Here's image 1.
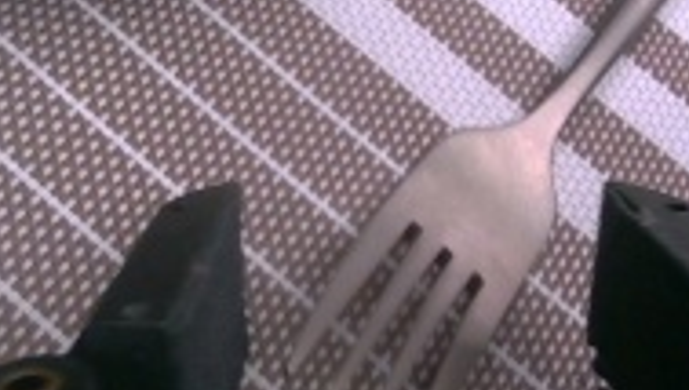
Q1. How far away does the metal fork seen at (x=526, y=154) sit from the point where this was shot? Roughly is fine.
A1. approximately 13 centimeters

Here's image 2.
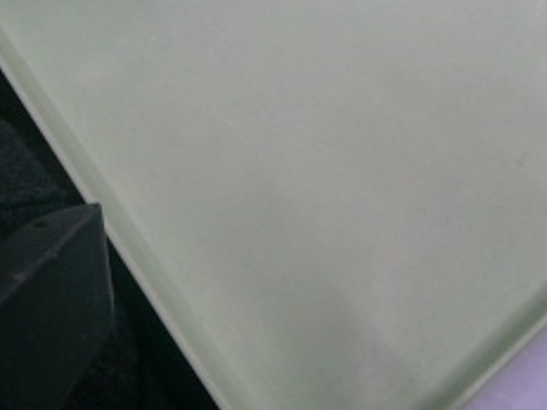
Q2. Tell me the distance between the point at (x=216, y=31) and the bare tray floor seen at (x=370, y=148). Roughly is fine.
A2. approximately 10 centimeters

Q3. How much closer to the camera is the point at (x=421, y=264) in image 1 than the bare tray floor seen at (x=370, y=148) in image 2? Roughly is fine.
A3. 9 centimeters

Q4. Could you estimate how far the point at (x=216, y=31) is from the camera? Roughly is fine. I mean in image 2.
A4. approximately 24 centimeters

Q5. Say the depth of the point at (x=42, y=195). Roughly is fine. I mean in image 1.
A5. approximately 11 centimeters

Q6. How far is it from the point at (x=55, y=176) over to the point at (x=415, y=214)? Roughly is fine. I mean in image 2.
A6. approximately 15 centimeters

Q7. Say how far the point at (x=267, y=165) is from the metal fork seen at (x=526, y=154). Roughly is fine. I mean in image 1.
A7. approximately 4 centimeters

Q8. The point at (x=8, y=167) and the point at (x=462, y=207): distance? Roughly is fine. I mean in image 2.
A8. approximately 19 centimeters

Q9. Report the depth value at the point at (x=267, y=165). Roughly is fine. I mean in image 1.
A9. approximately 12 centimeters

